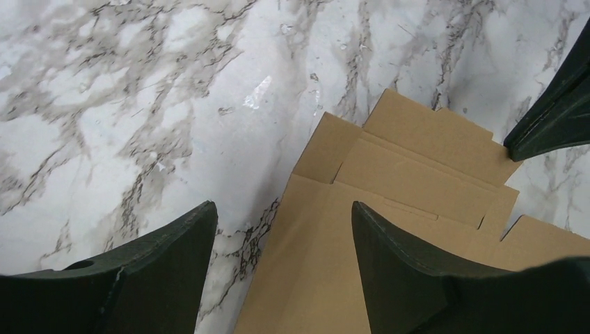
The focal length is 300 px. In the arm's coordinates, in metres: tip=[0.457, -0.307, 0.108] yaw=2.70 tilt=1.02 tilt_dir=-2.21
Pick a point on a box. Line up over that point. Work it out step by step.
Box: pixel (421, 165)
Spot straight below the gripper: (253, 208)
Offset right in the image ≈ 0.097 m
Offset up in the image ≈ 0.027 m
Image right, in the arm's axes = (cos(yaw), sin(yaw)) = (cos(2.70), sin(2.70)) = (-0.904, 0.427)
Image up, in the arm's axes = (-sin(yaw), cos(yaw)) = (-0.427, -0.904)
Move = offset right × image right + offset up × image up = 0.097 × (-0.904, 0.427) + 0.027 × (-0.427, -0.904) = (-0.099, 0.017) m
Goal = tip + move = (0.457, -0.307) + (-0.099, 0.017) = (0.358, -0.290) m
Length of the move = √((-0.099)² + 0.017²) = 0.100 m
Lined up before the move (within 0.02 m)? 0.100 ≥ 0.02, so no
